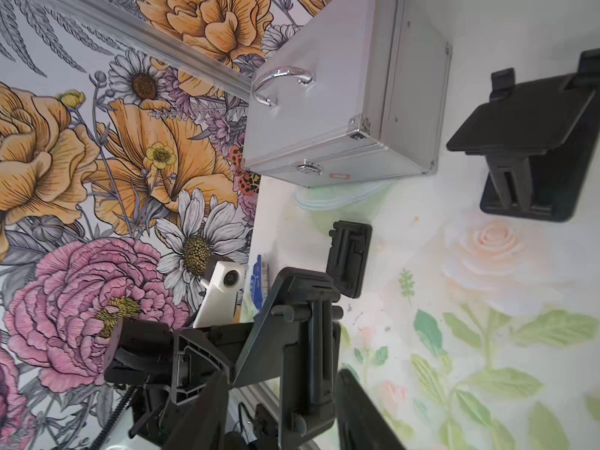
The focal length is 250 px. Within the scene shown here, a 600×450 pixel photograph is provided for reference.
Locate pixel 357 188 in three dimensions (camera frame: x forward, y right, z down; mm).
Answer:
(444, 97, -57)

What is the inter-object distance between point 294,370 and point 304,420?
0.030m

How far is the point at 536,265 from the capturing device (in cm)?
26.6

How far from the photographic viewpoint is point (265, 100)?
0.361 metres

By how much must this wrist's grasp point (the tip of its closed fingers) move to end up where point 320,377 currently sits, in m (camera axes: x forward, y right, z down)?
(0.092, 0.022, 0.051)

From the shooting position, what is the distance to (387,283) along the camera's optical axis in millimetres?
381

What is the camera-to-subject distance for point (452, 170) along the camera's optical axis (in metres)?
0.335

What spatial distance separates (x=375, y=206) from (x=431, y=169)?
3.78 inches

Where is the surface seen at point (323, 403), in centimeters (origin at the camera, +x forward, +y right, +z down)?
(18.1, 1.6, 12.2)

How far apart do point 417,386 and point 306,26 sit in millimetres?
452

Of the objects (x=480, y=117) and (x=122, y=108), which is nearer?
(x=480, y=117)

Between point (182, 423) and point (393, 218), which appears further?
point (393, 218)

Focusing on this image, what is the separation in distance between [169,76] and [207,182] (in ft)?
0.797

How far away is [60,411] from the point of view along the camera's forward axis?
504 millimetres

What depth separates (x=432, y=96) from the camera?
33.0 centimetres

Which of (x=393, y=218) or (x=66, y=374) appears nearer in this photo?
(x=393, y=218)

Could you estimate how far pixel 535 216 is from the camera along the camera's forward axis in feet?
0.867

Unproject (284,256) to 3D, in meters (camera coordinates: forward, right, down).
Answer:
(0.580, -0.039, 0.069)

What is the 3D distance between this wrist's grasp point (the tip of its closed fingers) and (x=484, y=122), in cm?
24.6

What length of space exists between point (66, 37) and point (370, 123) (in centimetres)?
61.8

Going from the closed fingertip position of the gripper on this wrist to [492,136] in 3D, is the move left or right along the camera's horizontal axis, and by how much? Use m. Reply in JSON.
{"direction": "right", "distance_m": 0.155}

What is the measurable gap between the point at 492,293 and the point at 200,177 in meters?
0.628

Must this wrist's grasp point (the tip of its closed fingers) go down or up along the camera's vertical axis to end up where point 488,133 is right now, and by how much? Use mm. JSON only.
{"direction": "up", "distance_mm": 121}

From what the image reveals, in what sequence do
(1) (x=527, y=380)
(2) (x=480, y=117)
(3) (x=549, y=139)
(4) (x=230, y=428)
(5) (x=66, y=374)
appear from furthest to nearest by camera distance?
(4) (x=230, y=428), (5) (x=66, y=374), (1) (x=527, y=380), (2) (x=480, y=117), (3) (x=549, y=139)

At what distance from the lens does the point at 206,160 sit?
2.176ft

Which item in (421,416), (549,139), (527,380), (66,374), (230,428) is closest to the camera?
(549,139)

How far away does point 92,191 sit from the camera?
1.687 feet
